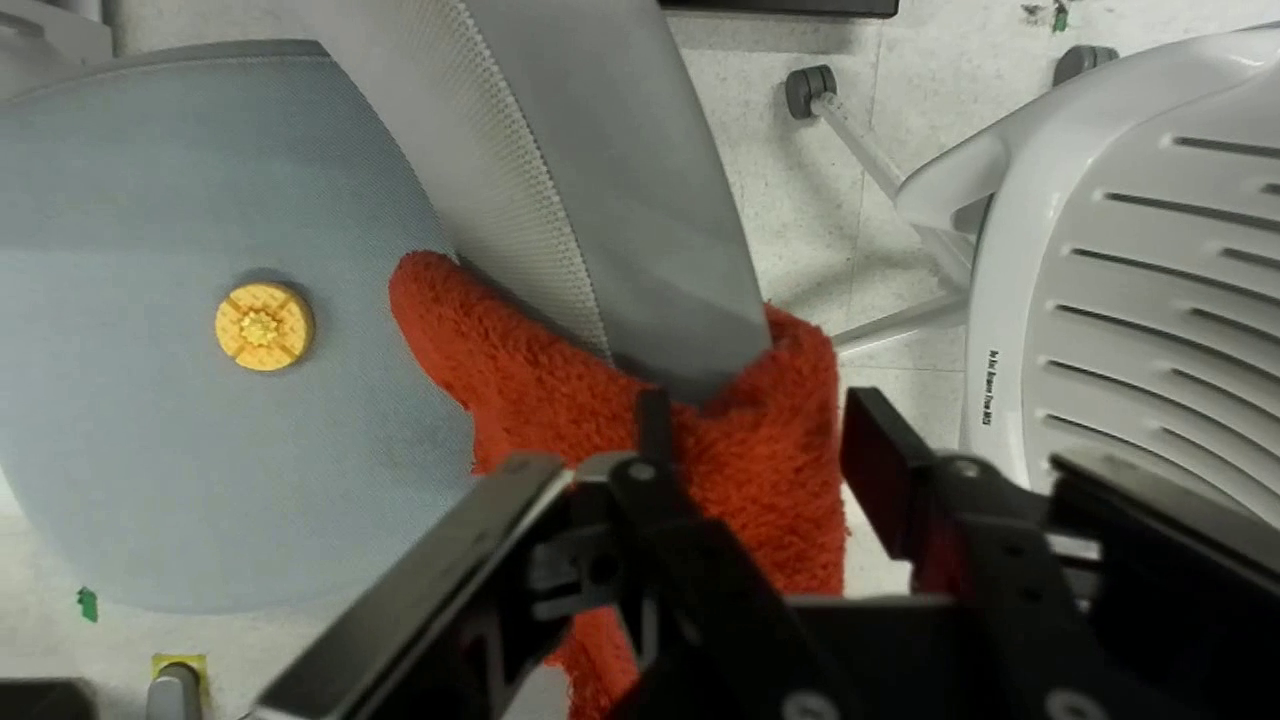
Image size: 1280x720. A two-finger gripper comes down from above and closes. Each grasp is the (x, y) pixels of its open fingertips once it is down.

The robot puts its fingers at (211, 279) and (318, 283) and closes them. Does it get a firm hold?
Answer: No

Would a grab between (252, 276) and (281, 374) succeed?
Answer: Yes

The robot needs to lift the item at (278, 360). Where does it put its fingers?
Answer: [[246, 273], [291, 375]]

